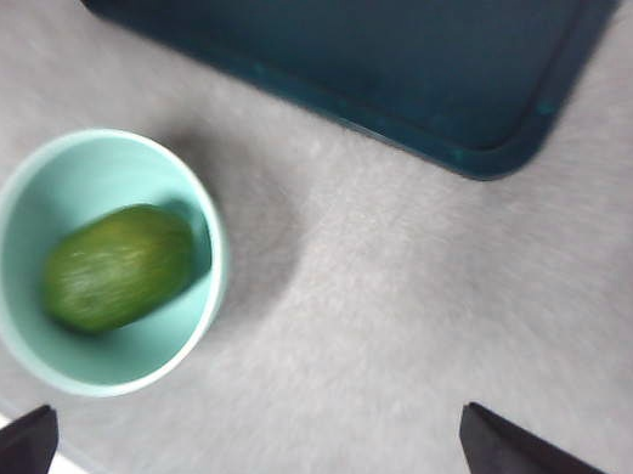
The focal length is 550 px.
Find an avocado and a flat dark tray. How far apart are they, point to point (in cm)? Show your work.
Avocado: pixel (118, 269), depth ≈ 25.6 cm
Flat dark tray: pixel (383, 62), depth ≈ 26.9 cm
Gap in the image plane ≈ 16.2 cm
Depth gap = 26.9 - 25.6 = 1.3 cm
Distance = √(gap in the image plane² + depth gap²) = √(16.2² + 1.3²) = 16.3 cm
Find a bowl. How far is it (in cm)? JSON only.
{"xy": [20, 207], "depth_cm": 26.9}
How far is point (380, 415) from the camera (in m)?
0.271
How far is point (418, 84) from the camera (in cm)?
26.4
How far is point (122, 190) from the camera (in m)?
0.293
